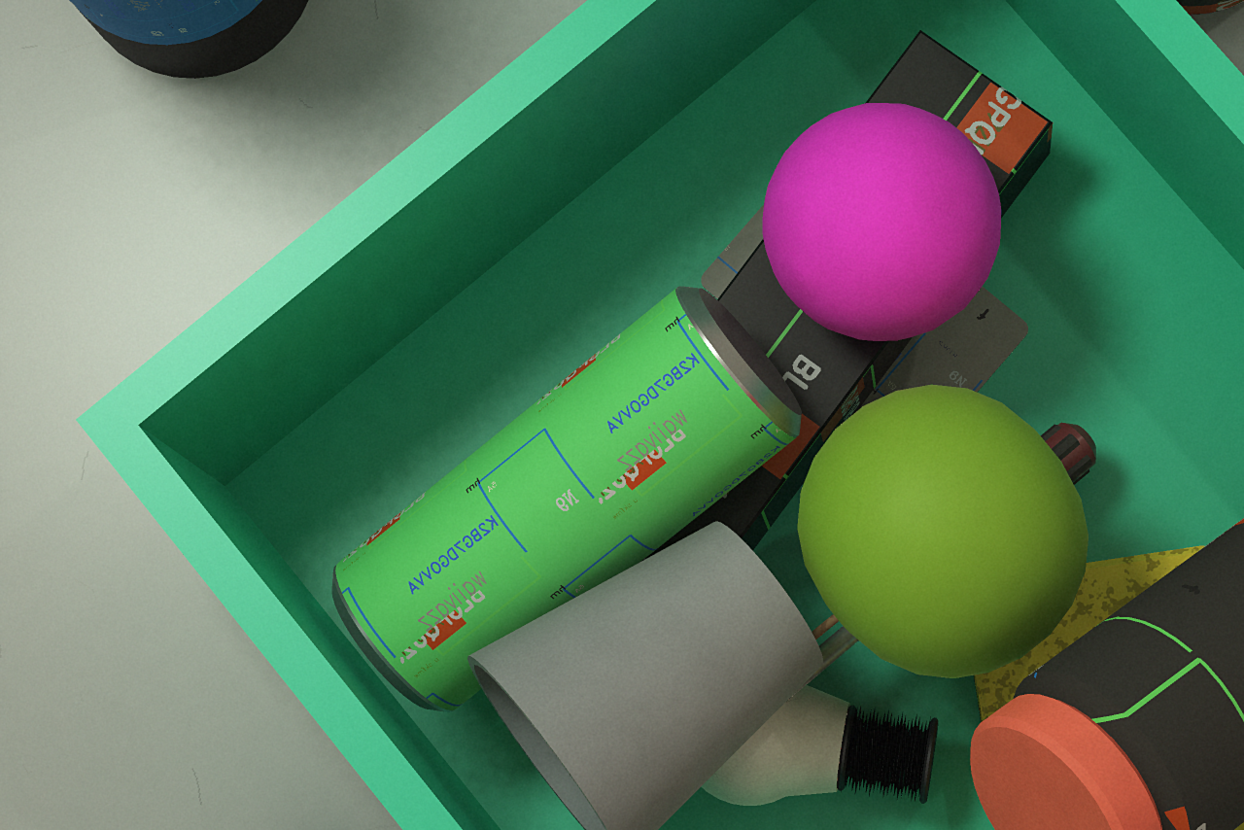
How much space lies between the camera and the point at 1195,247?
3.545 ft

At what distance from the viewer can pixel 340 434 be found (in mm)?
1095

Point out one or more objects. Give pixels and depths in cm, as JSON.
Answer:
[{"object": "cup", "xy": [650, 678], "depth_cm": 96.5}, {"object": "bulb", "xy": [825, 753], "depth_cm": 103.2}]

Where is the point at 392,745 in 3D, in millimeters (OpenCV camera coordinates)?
(-61, 88, 961)

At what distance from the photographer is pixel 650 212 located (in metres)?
1.098

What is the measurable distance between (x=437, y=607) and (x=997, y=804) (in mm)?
163

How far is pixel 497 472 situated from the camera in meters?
0.998

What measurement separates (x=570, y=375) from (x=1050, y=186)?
173 mm

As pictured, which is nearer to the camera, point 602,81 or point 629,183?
point 602,81

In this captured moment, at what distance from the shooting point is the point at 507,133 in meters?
0.995

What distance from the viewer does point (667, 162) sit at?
110.0 centimetres

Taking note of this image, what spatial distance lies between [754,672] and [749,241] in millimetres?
168

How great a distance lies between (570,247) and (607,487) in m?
0.132

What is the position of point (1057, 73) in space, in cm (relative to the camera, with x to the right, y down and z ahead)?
(13.1, -10.3, 109.3)

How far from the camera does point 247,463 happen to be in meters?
1.092

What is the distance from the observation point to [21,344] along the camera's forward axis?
111.2 centimetres

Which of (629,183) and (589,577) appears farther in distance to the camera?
(629,183)
